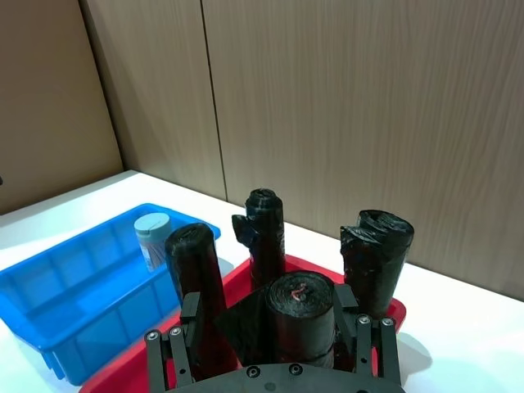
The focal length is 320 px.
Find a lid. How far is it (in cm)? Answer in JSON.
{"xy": [151, 227], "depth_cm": 44.4}
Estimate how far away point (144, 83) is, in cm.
71.5
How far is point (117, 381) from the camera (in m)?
0.264
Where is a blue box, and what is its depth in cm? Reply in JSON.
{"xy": [83, 299], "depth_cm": 44.2}
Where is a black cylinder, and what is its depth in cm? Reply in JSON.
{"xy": [375, 246], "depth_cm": 25.5}
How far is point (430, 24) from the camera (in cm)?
34.2
